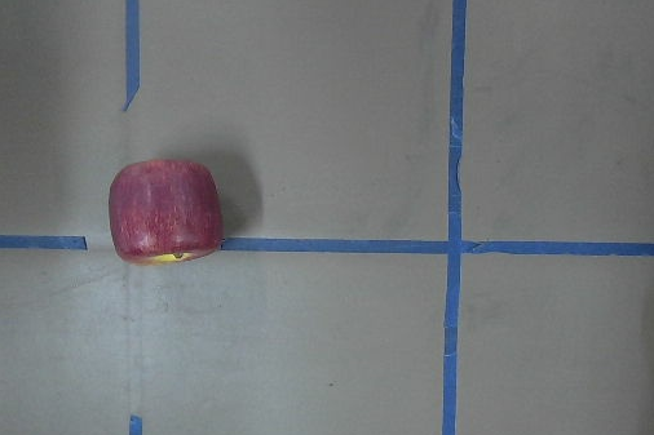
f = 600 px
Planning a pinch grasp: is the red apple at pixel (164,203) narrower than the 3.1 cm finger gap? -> No.
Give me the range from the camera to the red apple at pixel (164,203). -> 403 mm.
